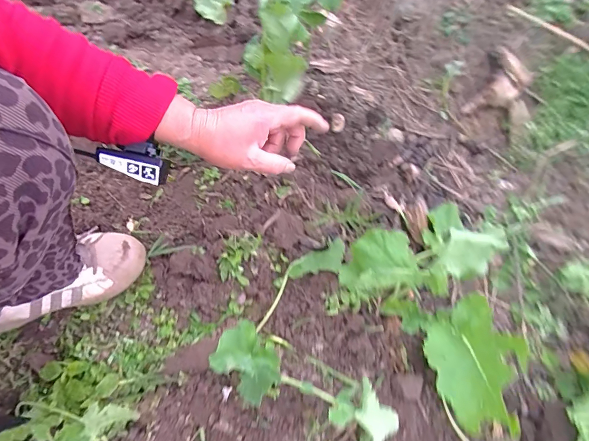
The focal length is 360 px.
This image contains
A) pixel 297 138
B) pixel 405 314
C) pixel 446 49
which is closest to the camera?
pixel 297 138

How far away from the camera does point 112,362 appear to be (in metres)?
0.475

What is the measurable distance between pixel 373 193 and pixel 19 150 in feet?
1.579

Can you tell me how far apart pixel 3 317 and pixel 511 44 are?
3.098 feet

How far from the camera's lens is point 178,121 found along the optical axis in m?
0.358

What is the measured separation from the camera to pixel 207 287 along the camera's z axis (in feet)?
1.697

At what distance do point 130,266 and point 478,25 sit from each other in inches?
30.86

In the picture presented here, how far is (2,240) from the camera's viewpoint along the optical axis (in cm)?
22.3

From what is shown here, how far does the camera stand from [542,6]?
68.3 centimetres

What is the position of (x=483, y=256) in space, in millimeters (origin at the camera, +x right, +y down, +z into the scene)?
(222, 43, 427)

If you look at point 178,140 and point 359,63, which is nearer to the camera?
point 178,140

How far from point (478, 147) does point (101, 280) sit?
2.178 ft

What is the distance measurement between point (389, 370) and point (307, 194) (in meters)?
0.294

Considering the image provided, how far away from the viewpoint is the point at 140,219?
591 millimetres

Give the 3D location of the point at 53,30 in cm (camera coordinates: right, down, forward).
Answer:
(-21.5, -17.0, 32.5)

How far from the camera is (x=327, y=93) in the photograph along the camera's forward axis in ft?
2.446

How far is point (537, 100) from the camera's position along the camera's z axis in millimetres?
670

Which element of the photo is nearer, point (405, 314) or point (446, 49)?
point (405, 314)

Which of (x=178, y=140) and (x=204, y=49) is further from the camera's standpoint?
(x=204, y=49)

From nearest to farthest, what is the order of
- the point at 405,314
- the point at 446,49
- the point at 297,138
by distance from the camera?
1. the point at 297,138
2. the point at 405,314
3. the point at 446,49

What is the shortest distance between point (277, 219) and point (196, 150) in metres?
0.203

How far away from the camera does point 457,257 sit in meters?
0.438

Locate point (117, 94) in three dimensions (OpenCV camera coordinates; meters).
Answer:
(-0.164, -0.117, 0.337)
